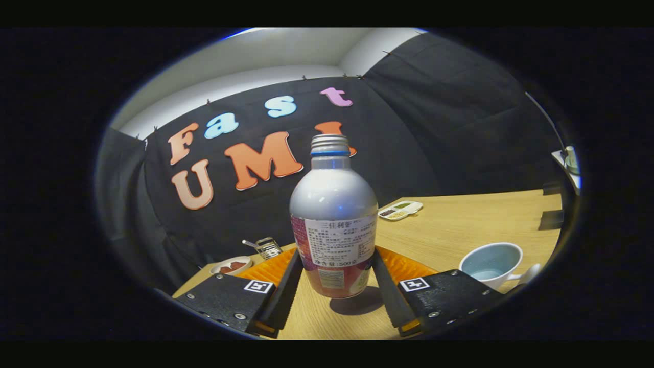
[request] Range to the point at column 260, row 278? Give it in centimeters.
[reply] Approximately 8.9 cm.
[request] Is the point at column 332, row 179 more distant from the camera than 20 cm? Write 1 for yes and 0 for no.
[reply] 0
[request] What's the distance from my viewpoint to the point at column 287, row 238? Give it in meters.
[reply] Approximately 0.733 m.
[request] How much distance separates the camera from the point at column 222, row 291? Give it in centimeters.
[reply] Approximately 5.9 cm.
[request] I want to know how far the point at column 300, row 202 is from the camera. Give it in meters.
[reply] Approximately 0.108 m.
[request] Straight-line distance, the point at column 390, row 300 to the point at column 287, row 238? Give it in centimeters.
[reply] Approximately 72.3 cm.
